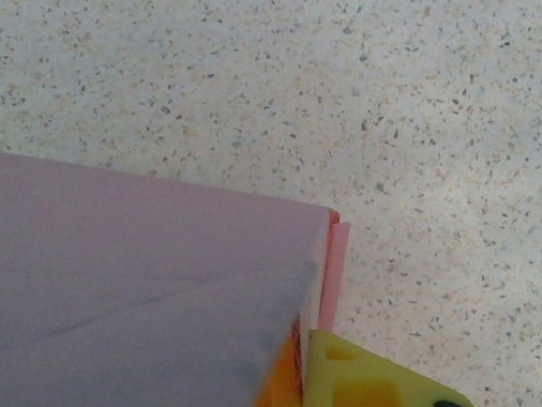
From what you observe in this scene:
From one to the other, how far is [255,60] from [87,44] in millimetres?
88

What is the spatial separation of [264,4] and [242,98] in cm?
5.4

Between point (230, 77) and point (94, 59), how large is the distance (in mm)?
72

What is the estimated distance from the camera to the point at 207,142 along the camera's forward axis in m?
0.21

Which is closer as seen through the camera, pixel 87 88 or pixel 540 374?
pixel 540 374

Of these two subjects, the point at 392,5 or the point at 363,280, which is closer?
the point at 363,280

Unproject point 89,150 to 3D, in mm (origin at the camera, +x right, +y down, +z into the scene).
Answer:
(-89, -26, 210)

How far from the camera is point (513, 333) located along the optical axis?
180 mm

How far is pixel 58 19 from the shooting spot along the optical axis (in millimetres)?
226

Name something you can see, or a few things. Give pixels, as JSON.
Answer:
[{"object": "paper box", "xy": [114, 284]}]

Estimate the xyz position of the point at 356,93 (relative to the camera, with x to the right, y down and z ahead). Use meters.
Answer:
(0.043, -0.055, 0.207)

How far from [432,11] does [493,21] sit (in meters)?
0.03

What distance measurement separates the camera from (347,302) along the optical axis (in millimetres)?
188

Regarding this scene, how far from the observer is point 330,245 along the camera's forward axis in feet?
0.63

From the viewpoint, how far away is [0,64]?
22.3 centimetres

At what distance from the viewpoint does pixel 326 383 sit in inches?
2.70

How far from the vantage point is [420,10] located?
0.21 m
